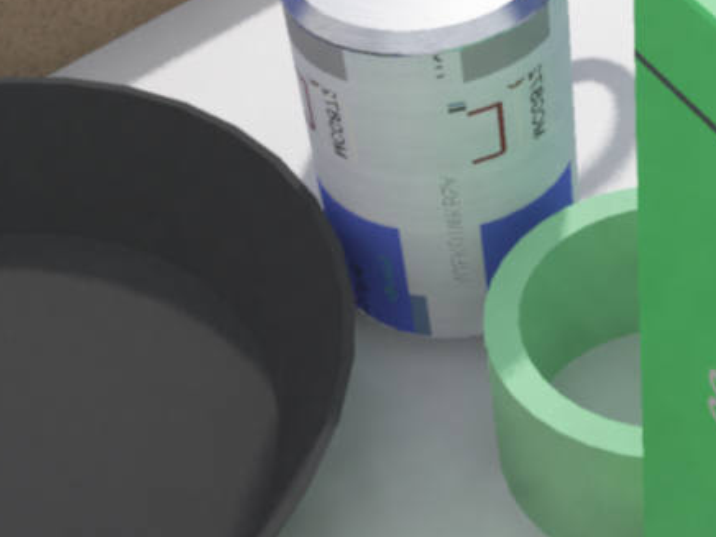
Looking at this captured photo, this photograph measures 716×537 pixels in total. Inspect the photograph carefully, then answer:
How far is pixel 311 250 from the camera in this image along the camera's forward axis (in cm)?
46.5

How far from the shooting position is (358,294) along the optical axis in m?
0.489

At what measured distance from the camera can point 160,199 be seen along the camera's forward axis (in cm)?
51.7

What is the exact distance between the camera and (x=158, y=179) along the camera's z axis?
1.693 ft

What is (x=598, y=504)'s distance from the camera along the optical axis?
40.7cm

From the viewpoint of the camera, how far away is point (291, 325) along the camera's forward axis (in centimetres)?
47.2

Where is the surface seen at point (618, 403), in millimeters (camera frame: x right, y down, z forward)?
(71, 37, 462)

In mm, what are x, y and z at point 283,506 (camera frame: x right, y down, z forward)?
(-17, 55, 396)

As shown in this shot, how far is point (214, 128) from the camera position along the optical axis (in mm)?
499

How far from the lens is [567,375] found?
0.472 metres

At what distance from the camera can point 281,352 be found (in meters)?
0.476

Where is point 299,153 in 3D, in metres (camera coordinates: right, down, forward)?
(-0.019, -0.037, 0.554)
